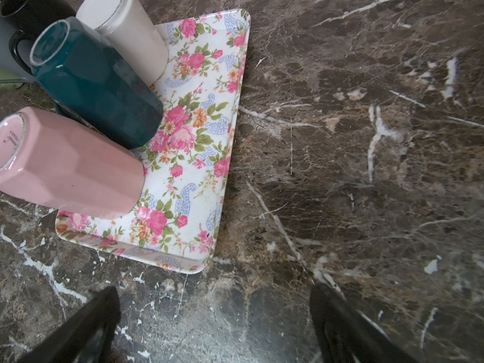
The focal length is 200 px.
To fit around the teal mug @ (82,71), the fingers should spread 6.8 cm.
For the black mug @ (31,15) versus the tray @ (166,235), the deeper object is the black mug.
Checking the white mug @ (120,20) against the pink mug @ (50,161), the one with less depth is the pink mug.
